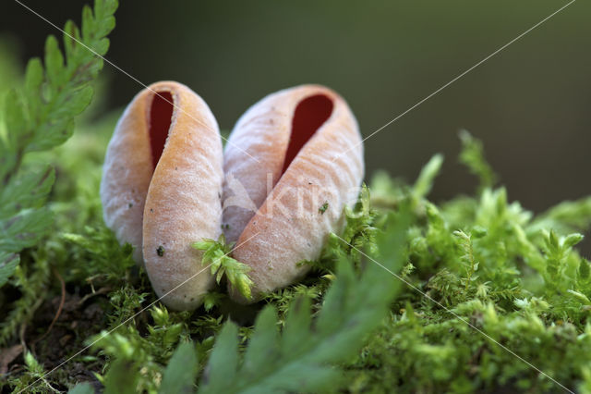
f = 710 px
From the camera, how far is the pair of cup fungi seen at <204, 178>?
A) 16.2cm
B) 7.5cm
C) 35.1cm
B)

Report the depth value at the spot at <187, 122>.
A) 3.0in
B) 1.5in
A)

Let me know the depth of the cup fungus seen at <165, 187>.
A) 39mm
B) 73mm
B)

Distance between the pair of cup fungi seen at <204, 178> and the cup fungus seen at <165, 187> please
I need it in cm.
0.5cm.

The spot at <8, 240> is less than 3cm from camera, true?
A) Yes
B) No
B)

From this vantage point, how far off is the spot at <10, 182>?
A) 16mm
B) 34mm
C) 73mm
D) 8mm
C)

